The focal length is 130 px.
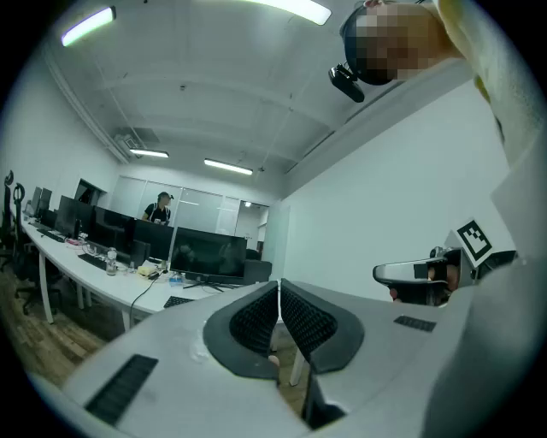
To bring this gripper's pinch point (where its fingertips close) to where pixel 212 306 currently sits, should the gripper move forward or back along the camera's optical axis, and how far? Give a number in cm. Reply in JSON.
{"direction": "back", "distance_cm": 4.7}

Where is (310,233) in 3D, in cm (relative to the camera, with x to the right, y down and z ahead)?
(59.5, 28.1, 210.1)

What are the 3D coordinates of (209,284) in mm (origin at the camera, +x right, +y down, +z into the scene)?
(-546, 564, 941)

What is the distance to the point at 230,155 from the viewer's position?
3607mm

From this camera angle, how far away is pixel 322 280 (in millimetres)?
1596

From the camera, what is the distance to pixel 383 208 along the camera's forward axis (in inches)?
40.72

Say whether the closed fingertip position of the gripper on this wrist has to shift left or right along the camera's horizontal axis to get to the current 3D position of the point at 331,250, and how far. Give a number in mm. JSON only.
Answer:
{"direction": "right", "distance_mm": 731}

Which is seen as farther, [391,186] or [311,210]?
[311,210]

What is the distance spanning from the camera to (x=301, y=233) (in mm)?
2373

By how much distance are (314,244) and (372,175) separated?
1.26m

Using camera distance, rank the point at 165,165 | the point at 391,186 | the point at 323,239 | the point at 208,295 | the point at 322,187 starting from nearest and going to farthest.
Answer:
1. the point at 208,295
2. the point at 391,186
3. the point at 323,239
4. the point at 322,187
5. the point at 165,165

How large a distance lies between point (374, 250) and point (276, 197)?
3221 mm

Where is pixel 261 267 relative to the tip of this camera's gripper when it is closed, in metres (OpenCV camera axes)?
(-0.132, 0.421, 1.056)

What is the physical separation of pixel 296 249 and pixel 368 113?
2642 millimetres

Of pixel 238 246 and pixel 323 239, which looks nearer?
pixel 238 246

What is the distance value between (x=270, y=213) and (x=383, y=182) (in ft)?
9.04

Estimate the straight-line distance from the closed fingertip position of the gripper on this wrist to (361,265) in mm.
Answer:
1422

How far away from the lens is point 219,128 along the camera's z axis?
2.51 metres

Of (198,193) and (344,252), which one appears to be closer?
(344,252)

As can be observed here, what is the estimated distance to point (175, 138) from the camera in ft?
8.92

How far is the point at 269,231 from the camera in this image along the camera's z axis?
3.31m

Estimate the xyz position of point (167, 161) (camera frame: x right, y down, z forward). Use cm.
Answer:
(-310.5, -162.5, 292.9)

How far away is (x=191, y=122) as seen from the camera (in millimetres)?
2291

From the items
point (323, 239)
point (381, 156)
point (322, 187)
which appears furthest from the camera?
point (322, 187)

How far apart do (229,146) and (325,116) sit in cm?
250.2

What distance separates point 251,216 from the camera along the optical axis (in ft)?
13.31

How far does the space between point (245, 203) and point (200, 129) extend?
2.24 m
